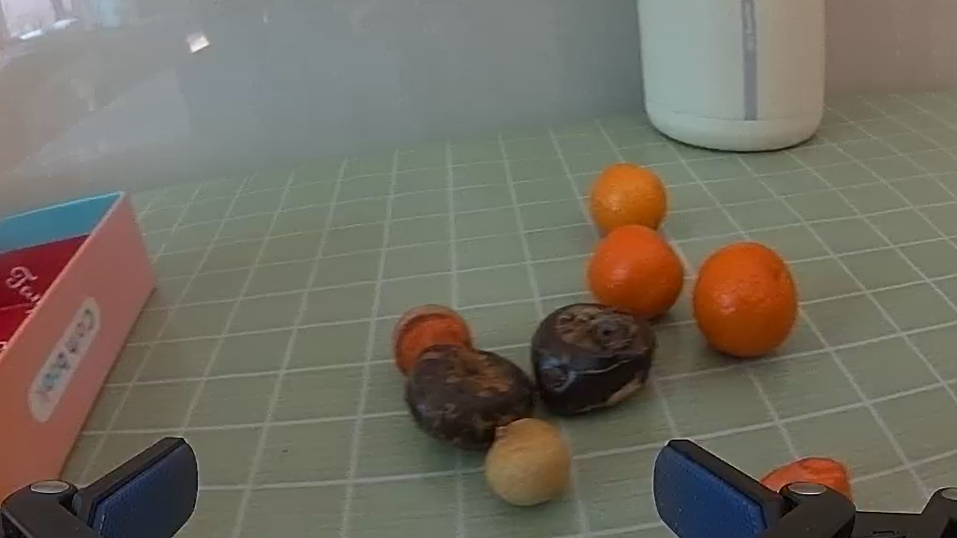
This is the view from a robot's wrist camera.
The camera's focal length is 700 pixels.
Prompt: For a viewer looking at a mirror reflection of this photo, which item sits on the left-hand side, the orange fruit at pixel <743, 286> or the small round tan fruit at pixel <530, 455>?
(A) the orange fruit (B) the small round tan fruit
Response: A

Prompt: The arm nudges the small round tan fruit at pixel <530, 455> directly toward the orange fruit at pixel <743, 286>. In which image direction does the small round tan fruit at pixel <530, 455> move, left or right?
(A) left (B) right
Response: B

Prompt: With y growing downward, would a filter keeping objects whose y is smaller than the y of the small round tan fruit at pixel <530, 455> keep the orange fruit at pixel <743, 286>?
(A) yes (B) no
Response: A

